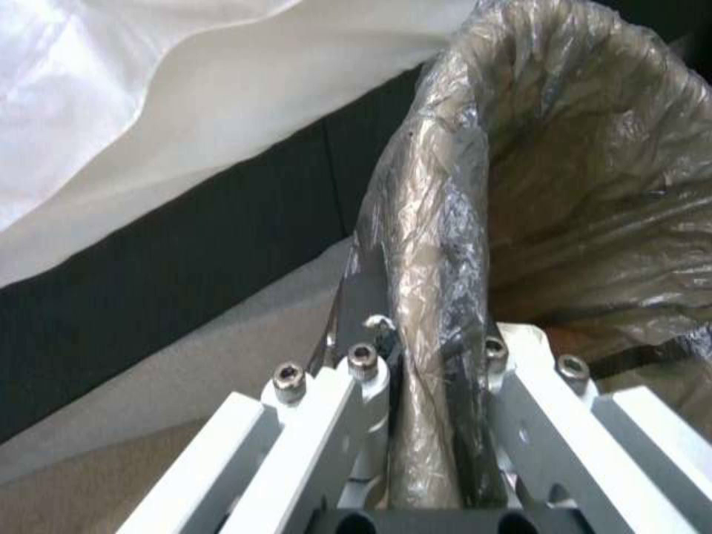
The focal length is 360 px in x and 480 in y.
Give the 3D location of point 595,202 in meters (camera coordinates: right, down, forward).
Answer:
(0.134, -0.028, 0.202)

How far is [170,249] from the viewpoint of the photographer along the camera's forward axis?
29.9 centimetres

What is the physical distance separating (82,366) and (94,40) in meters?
0.225

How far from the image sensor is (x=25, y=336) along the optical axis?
0.904 feet

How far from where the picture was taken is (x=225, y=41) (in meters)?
0.221

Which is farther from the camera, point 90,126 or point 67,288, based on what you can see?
point 67,288

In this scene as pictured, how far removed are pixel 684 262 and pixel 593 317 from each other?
0.049 m

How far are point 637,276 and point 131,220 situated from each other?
1.094 ft

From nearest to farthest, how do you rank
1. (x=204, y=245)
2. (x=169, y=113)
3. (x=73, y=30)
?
1. (x=73, y=30)
2. (x=169, y=113)
3. (x=204, y=245)

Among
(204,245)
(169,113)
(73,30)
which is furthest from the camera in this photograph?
(204,245)

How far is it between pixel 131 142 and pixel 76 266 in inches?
3.69

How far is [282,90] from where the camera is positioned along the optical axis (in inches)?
10.41

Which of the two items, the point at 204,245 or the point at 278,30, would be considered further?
the point at 204,245

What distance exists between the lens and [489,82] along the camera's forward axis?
0.142m

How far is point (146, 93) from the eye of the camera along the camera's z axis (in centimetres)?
20.1

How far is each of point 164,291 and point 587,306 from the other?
1.055 ft

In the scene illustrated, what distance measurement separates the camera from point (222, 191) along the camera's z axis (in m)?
0.297

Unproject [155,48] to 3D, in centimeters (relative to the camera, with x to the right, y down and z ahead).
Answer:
(-11.2, -9.3, 20.1)

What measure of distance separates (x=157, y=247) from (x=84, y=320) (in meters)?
0.075

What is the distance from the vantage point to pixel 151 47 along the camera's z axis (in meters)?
0.199

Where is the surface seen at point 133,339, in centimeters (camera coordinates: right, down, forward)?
(-19.8, 4.6, 32.0)

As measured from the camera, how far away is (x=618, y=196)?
198mm
